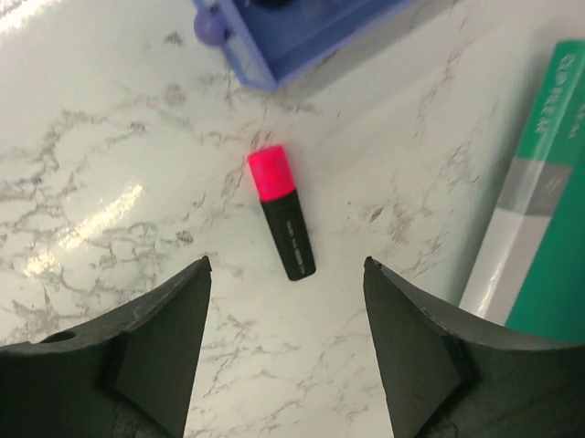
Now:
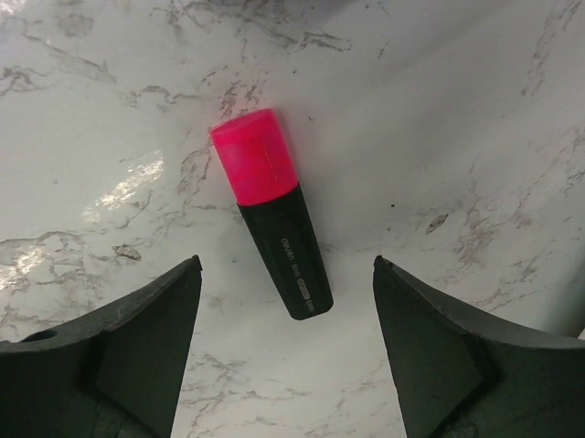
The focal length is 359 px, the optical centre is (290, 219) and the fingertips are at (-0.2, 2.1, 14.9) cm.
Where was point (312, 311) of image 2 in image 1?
[303, 274]
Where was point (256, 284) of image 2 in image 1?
[265, 258]
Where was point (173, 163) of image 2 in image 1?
[220, 177]
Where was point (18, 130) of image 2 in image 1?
[131, 157]
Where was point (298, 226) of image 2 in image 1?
[295, 214]
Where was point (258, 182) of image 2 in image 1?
[272, 186]
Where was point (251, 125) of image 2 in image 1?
[271, 153]
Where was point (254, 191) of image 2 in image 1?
[270, 191]
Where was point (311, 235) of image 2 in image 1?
[302, 222]
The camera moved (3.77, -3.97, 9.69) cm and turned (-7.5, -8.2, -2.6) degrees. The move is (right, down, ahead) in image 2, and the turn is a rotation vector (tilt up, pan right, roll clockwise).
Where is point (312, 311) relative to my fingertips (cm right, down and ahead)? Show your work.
Same point in image 1: (303, 274)
Lens distortion: small
With the camera's turn undone = (303, 274) rotated by (7.5, 8.2, 2.6) degrees = (353, 229)
Disparity in y = 229 - 311 = -82 px
Pixels from centre = 229 - 219 = 10 px
Depth = (focal length * move down - pixels from centre * move ahead) / disparity = (359 * (-3.97) - 10 * 9.69) / (-82) = (-1425.23 - 96.9) / (-82) = -1522.13 / (-82) = 18.6 cm
Right of the camera = (x - centre x) * depth / focal length = (312 - 290) * 18.6 / 359 = 1.1 cm
Down from the camera = (y - centre y) * depth / focal length = (311 - 219) * 18.6 / 359 = 4.8 cm
Offset = (right, down, depth) - fingertips = (1.1, 4.8, 18.6) - (-0.2, 2.1, 14.9) = (1.3, 2.7, 3.7) cm
If I closed now, would that point be between the fingertips? no
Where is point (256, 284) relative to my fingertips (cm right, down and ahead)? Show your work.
Same point in image 1: (265, 258)
Lens distortion: small
With the camera's turn undone = (265, 258) rotated by (7.5, 8.2, 2.6) degrees = (316, 211)
Disparity in y = 211 - 284 = -73 px
Pixels from centre = 211 - 219 = -8 px
Depth = (focal length * move down - pixels from centre * move ahead) / disparity = (359 * (-3.97) - (-8) * 9.69) / (-73) = (-1425.23 - (-77.52)) / (-73) = -1347.71 / (-73) = 18.5 cm
Right of the camera = (x - centre x) * depth / focal length = (256 - 290) * 18.5 / 359 = -1.8 cm
Down from the camera = (y - centre y) * depth / focal length = (284 - 219) * 18.5 / 359 = 3.3 cm
Offset = (right, down, depth) - fingertips = (-1.8, 3.3, 18.5) - (-0.2, 2.1, 14.9) = (-1.6, 1.2, 3.6) cm
If I closed now, would that point be between the fingertips? no
